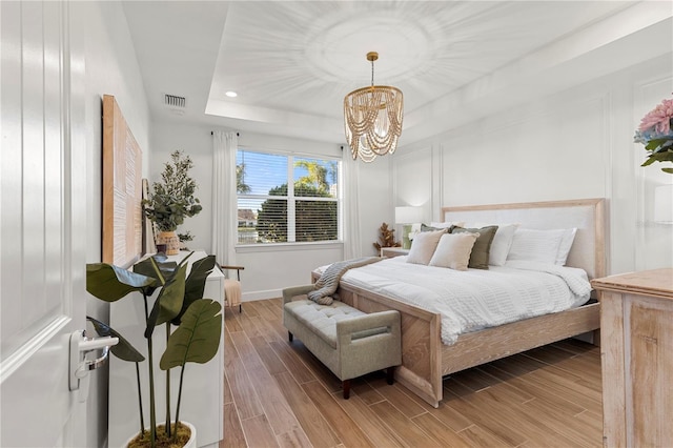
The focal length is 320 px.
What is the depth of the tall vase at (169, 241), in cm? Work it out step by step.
Opposite edges: (168, 231), (168, 255)
Actual span ≈ 20.0 cm
Span in pixels = 255 - 231 = 24 px
Depth = focal length · actual span / span in pixels = 320 · 20.0 / 24 = 266.7 cm
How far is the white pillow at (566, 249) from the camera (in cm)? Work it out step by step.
Opposite edges: (571, 228), (559, 265)
Actual span ≈ 39.6 cm
Span in pixels = √((571 - 559)² + (265 - 228)²) = 39 px
Depth = focal length · actual span / span in pixels = 320 · 39.6 / 39 = 324.9 cm
